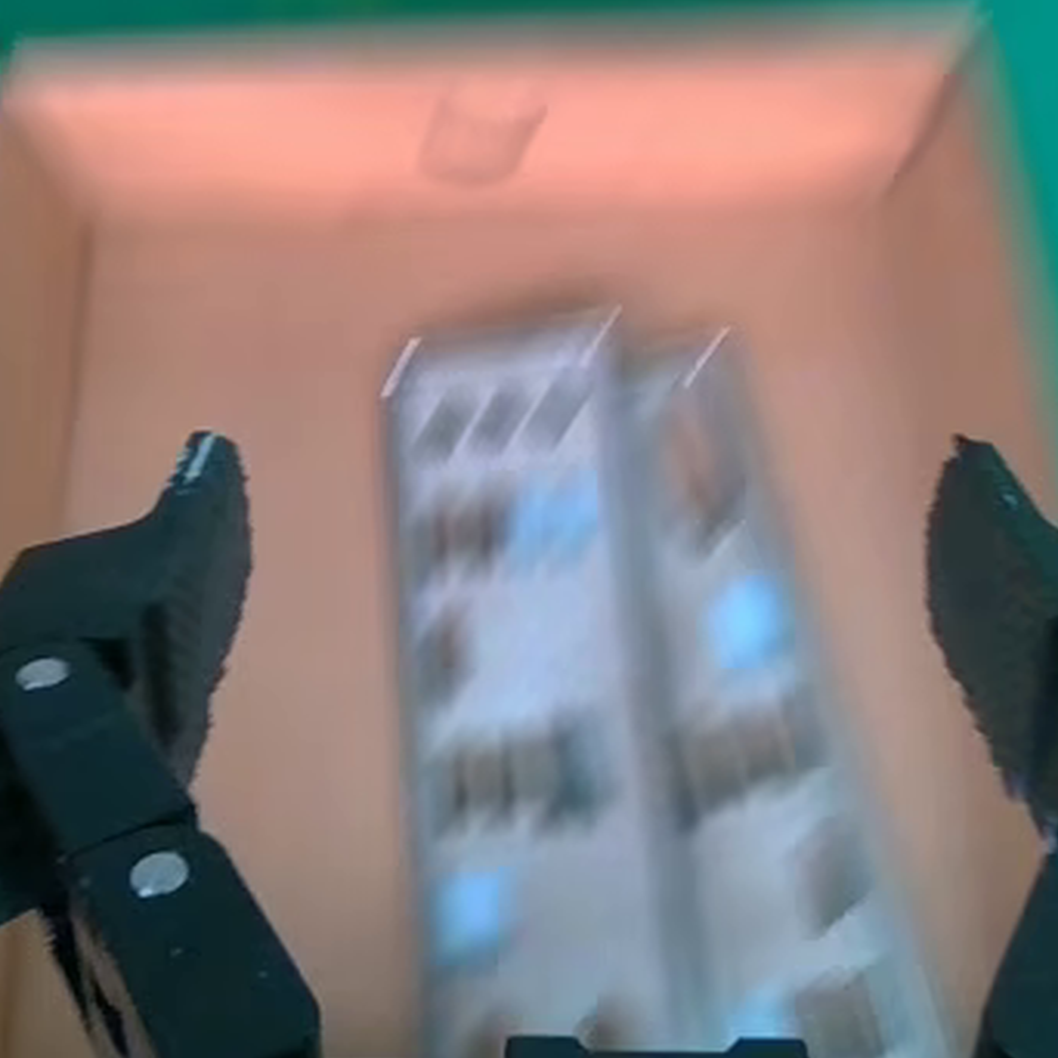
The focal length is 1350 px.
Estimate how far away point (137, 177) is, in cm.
26.2
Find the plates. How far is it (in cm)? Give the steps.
Position in the image: (496, 669)
Edge pixels: (402, 710), (829, 685)
Size in the image = sqrt((829 - 402)^2 + (710 - 685)^2) = 428 px
Real size: about 7.7 cm
Depth = focal length * real size / size in the image = 1350 * 7.7 / 428 = 24.3 cm
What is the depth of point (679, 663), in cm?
24.5
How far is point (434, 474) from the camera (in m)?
0.26
